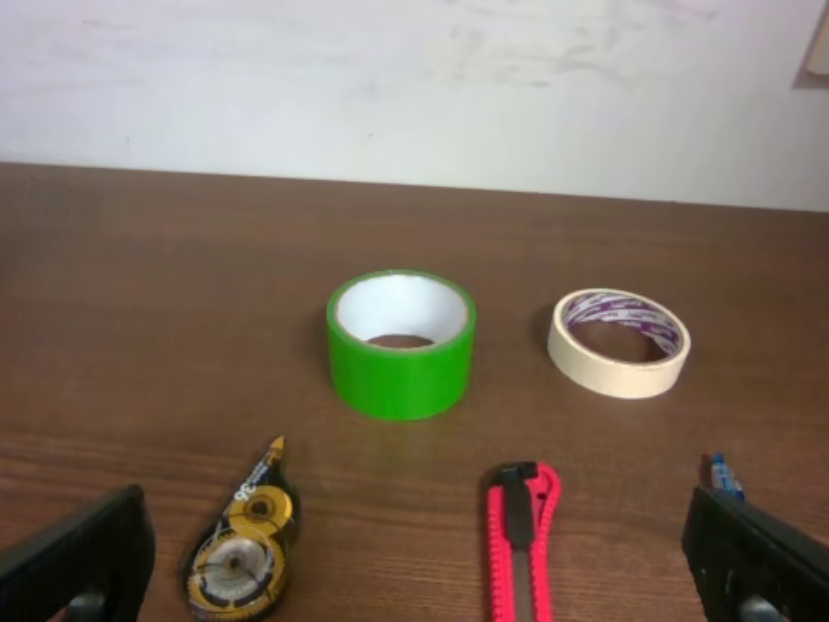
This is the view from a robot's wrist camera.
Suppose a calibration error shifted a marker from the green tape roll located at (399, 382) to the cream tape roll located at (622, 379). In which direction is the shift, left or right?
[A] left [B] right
[B] right
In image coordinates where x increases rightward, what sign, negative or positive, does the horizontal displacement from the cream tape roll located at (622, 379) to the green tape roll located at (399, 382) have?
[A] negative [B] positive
[A] negative
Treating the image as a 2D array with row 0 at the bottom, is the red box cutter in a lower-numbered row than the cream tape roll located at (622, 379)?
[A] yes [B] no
[A] yes
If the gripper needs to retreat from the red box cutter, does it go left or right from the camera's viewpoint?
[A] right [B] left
[B] left
